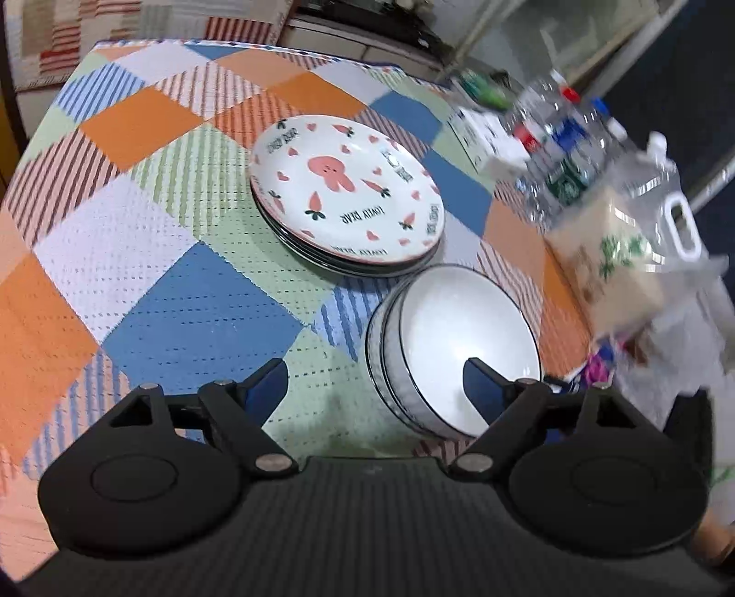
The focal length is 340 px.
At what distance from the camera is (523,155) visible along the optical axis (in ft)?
1.69

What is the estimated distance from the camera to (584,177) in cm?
43.4

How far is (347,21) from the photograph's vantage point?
1.08 m

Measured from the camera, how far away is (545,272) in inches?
18.33

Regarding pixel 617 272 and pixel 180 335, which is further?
pixel 617 272

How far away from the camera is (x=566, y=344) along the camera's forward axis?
0.40 metres

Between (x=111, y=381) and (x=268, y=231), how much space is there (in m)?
0.19

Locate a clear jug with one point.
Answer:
[666,202]

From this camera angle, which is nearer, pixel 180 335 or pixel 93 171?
pixel 180 335

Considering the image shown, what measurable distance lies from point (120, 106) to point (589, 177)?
65.7cm

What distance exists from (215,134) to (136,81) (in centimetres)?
18.1

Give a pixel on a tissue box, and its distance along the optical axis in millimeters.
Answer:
(607, 257), 384 millimeters

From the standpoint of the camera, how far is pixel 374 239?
1.037 ft

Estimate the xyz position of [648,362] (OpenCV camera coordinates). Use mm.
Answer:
(504, 141, 463)

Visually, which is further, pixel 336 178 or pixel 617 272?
pixel 617 272

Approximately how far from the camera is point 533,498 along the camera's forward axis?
0.05 metres

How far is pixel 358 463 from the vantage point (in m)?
0.06

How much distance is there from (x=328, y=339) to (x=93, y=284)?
20.1 centimetres

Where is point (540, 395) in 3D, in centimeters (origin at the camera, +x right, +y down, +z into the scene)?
(4.9, 3.2, 8.7)
